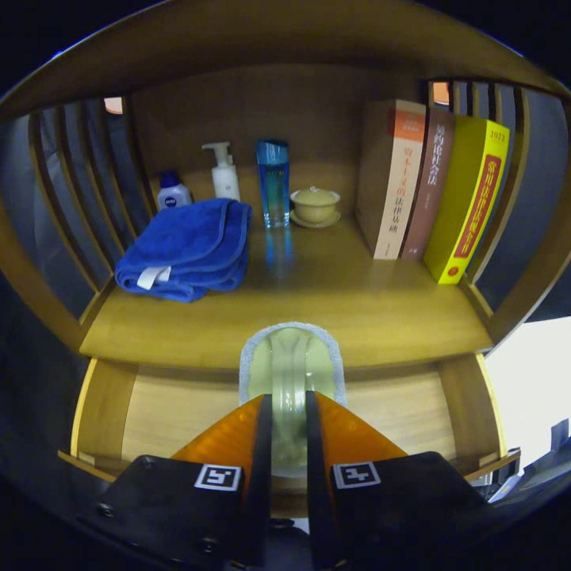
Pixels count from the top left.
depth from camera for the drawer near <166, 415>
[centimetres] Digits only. 31.6
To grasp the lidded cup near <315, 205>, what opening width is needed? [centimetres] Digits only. 7.2
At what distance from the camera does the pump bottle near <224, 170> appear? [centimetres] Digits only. 38.3
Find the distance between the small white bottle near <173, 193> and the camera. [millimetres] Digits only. 401
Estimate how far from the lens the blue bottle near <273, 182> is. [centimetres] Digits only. 38.8
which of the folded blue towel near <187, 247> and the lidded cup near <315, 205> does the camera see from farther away lidded cup
